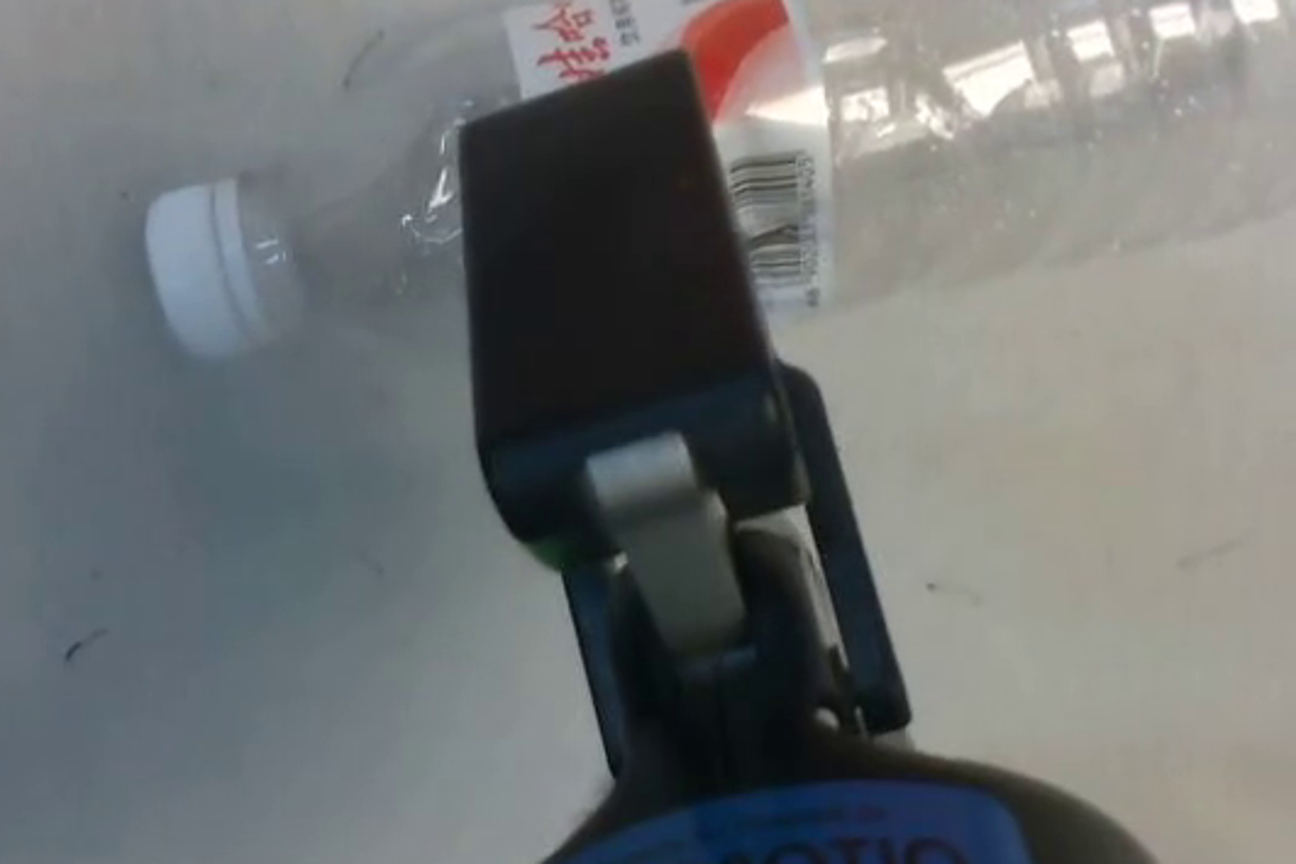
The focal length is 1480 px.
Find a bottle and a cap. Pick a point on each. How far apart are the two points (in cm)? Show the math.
Bottle: at (1031, 106), depth ≈ 24.7 cm
Cap: at (211, 264), depth ≈ 26.9 cm
Gap across the image ≈ 14.2 cm
Depth gap = 26.9 - 24.7 = 2.2 cm
Total distance = √(gap across the image² + depth gap²) = √(14.2² + 2.2²) = 14.4 cm
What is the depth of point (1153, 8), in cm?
24.1
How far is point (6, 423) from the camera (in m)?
0.34
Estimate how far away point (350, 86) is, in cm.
29.2
